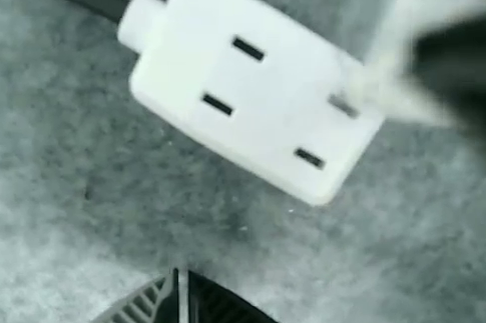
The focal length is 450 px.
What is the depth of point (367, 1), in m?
0.095
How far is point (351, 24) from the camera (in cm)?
9.6
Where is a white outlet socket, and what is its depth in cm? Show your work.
Pixel: (254, 90)
Endpoints: (127, 8), (362, 153)
Apparent size = sqrt((362 - 127)**2 + (153 - 8)**2) = 276 px
Actual size ~ 5.3 cm
Depth = focal length * actual size / apparent size = 450 * 5.3 / 276 = 8.6 cm
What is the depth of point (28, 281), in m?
0.120
